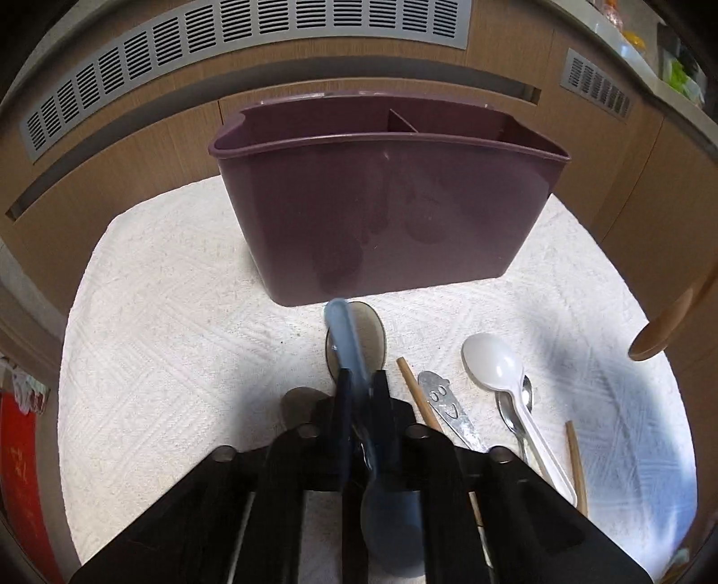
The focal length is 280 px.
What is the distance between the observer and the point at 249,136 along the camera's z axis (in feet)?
0.377

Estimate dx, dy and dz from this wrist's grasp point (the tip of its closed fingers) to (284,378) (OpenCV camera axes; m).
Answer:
(-0.041, 0.006, 0.013)

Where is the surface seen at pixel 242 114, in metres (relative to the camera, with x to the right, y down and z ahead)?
(-0.064, -0.104, 0.115)

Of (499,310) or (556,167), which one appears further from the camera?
(499,310)

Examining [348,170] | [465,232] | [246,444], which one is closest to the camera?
[348,170]

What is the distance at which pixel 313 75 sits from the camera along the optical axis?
22.5 cm

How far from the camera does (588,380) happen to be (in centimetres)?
13.9

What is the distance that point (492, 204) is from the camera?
127 mm

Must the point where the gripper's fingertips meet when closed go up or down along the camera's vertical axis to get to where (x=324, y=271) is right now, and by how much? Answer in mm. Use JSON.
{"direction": "up", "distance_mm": 53}

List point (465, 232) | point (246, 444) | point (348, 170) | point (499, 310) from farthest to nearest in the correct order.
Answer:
point (499, 310) → point (465, 232) → point (246, 444) → point (348, 170)

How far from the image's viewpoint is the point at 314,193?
0.107 m

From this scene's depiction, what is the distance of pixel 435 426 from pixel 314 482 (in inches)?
3.30

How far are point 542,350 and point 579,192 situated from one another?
568 millimetres

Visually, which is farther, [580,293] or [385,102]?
[580,293]

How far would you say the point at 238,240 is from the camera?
0.672ft

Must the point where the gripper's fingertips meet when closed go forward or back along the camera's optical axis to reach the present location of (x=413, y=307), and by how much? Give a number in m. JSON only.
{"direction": "forward", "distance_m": 0.042}

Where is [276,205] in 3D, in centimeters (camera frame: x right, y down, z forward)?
(-3.5, -4.2, 10.8)

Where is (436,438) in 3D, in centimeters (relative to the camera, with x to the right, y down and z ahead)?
(2.3, 4.1, 7.5)

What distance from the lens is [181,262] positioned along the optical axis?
0.630ft

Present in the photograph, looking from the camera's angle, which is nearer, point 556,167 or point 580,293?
point 556,167

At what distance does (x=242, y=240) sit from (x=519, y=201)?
200 millimetres

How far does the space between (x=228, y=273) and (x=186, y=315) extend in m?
0.044

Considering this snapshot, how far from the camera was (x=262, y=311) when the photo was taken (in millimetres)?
168

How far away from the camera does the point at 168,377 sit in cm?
13.8

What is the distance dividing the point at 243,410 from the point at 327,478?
0.088m

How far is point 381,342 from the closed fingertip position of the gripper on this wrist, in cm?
3.2

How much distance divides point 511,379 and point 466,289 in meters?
0.071
